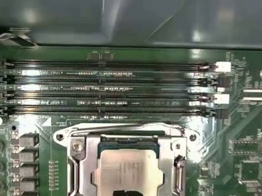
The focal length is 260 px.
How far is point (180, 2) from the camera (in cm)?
9.0
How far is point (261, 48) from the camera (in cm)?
18.0
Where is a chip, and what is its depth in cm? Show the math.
Pixel: (124, 169)
Opposite edges: (94, 179), (163, 179)
Size in the image = 163 − 94 = 69 px
True size ≈ 4.8 cm
Distance = focal length × true size / size in the image = 260 × 4.8 / 69 = 18.1 cm
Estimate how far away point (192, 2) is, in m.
0.089
